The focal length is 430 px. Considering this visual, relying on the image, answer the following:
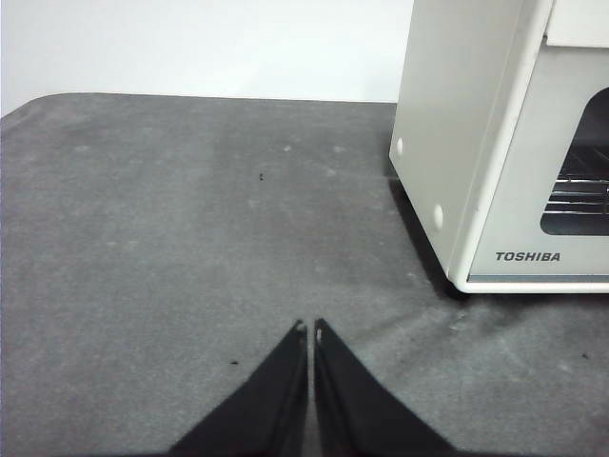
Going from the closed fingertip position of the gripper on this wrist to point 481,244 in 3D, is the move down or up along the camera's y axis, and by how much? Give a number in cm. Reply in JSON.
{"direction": "up", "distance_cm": 2.0}

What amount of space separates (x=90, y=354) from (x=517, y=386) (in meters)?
0.250

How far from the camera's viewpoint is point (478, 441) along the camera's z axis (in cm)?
22.2

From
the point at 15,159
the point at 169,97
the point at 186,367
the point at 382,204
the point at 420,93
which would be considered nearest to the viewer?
the point at 186,367

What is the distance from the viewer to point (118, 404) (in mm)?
231

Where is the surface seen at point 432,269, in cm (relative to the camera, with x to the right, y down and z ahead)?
(9.5, 3.2, 33.9)

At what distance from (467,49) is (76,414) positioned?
11.67 inches

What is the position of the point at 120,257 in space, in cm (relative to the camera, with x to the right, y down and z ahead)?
(-14.8, 2.2, 33.6)

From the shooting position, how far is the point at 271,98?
69.4cm

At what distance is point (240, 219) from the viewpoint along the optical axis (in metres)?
0.389

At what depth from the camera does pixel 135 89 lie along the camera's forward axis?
677 mm

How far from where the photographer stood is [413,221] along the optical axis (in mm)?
398

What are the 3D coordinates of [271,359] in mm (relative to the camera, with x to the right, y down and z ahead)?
(-9, 29, 95)

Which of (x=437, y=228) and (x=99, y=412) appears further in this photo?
(x=437, y=228)

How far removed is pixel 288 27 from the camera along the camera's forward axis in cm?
63.7

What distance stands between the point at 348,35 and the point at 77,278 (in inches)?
20.37

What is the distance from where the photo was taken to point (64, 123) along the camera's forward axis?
1.849ft

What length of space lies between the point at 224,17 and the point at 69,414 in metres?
0.567

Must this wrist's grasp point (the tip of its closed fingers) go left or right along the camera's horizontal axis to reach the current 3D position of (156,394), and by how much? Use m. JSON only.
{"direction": "left", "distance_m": 0.086}

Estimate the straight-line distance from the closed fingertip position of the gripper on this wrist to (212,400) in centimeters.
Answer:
14.0

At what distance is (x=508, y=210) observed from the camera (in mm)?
248

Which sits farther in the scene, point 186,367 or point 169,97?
point 169,97

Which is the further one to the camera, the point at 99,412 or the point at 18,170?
the point at 18,170

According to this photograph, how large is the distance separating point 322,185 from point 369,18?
1.079 feet

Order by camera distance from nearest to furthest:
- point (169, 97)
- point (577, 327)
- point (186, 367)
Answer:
1. point (186, 367)
2. point (577, 327)
3. point (169, 97)

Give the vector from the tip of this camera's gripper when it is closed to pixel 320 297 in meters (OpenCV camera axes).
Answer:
(0.005, 0.019, 0.183)

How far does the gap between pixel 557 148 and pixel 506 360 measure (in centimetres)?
12.9
